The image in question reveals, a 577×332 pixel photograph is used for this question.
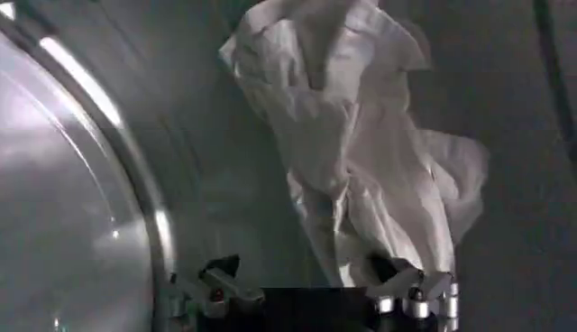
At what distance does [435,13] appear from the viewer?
0.292 m

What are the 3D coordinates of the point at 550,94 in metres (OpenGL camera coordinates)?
(0.232, 0.063, -0.260)

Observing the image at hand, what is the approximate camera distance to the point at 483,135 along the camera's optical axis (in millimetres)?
277

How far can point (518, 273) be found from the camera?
26.9 cm

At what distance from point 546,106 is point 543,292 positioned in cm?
16.4

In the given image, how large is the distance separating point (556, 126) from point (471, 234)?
0.118 metres

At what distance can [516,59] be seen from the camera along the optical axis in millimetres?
269

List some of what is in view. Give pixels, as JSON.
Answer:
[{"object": "clothes", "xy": [361, 153]}]

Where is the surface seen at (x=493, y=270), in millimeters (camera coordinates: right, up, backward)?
(194, -97, -276)

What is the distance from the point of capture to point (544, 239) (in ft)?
0.859

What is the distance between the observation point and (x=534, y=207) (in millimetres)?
264

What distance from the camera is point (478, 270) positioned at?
0.281 meters

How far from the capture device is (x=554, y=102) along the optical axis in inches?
10.18

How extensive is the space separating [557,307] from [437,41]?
0.859 ft

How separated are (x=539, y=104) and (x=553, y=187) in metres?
0.074
